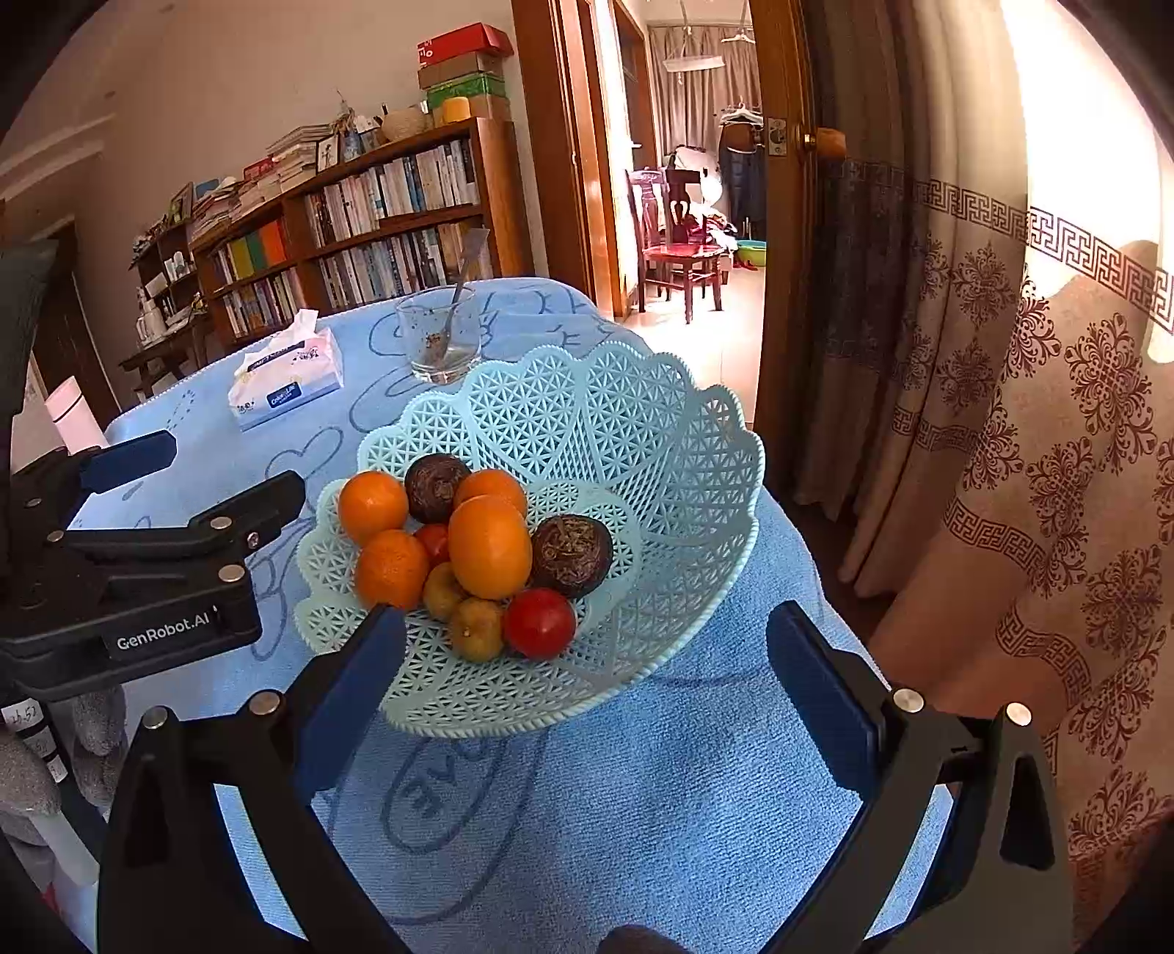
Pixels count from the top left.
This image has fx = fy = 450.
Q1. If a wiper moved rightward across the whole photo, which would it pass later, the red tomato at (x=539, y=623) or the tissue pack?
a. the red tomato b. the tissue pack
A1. a. the red tomato

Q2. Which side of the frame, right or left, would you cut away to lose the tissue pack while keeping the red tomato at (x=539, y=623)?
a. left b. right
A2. a. left

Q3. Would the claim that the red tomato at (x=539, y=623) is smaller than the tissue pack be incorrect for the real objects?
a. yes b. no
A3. b. no

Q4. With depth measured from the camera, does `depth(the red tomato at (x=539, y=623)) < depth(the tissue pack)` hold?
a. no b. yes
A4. b. yes

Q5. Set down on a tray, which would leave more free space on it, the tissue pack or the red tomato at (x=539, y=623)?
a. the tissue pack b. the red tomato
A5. b. the red tomato

